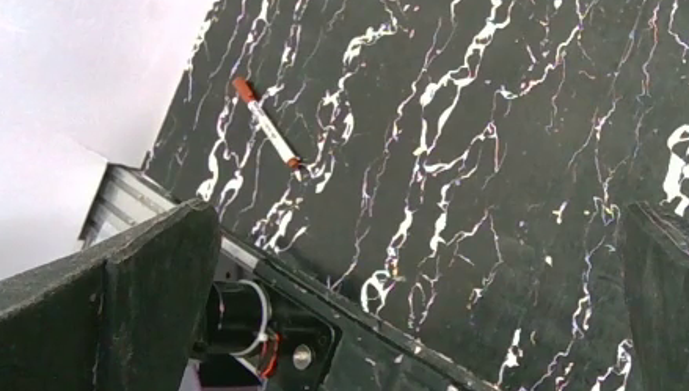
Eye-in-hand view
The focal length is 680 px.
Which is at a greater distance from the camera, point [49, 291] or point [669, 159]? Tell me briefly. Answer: Farther: point [669, 159]
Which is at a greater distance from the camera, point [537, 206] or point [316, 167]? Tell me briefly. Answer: Farther: point [316, 167]
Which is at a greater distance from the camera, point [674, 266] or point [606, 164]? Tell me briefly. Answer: Farther: point [606, 164]
